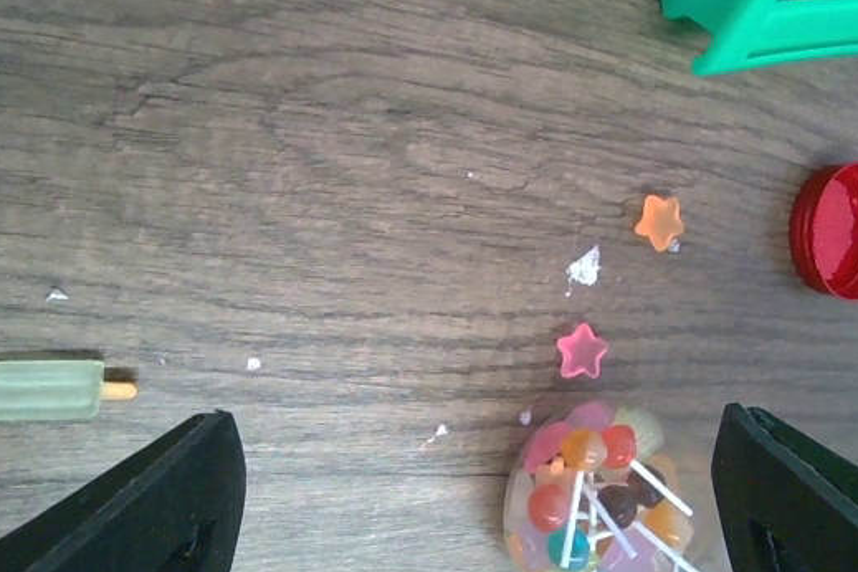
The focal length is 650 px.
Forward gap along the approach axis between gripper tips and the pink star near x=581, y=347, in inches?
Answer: 4.9 inches
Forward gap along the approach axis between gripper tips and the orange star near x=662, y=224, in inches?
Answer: 6.2 inches
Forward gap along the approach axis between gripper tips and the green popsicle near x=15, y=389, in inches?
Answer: 2.3 inches
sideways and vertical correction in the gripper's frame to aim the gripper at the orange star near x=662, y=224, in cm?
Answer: right: 7.2 centimetres, then down: 3.9 centimetres
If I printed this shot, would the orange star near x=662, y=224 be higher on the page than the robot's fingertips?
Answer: yes
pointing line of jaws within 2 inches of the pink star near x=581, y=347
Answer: no
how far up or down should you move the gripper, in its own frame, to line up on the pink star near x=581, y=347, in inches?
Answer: down: 3.0 inches
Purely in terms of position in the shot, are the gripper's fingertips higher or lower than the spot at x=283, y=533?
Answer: higher
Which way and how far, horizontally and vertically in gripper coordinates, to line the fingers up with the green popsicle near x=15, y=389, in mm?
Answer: left: 120 millimetres, then down: 39 millimetres
